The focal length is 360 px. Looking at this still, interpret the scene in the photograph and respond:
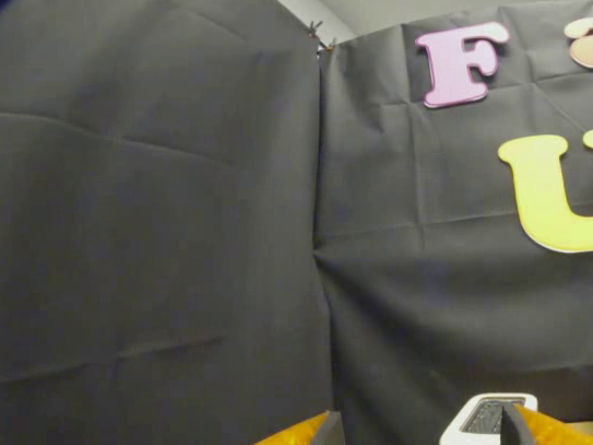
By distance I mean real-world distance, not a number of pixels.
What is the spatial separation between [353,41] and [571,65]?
787 mm

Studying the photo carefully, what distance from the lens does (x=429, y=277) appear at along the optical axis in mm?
768

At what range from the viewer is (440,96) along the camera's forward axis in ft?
2.954

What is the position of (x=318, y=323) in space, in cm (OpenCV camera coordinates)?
(4.7, 28.8, 85.9)

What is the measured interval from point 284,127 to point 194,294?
1.874 ft

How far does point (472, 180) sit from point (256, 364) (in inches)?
27.43

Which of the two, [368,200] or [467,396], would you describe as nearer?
[467,396]

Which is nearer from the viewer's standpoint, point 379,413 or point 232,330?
point 232,330

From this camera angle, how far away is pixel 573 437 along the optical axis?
7.2cm

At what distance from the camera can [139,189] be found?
60.9 cm

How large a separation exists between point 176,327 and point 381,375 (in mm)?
545

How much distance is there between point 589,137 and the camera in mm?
595

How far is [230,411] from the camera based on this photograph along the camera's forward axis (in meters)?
0.594

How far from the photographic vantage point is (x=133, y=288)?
1.814 feet

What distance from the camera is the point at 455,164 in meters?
0.809

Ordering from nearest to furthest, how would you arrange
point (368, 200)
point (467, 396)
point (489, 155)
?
point (467, 396) < point (489, 155) < point (368, 200)

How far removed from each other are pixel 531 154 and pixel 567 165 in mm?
95

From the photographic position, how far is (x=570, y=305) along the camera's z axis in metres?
0.555

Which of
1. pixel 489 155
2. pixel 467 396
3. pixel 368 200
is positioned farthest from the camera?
pixel 368 200

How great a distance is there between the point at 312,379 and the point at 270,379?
13.8cm

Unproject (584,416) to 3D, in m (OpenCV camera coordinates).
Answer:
(0.611, 0.506, 0.465)

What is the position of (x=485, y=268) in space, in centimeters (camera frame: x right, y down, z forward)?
(41.8, 11.5, 68.8)
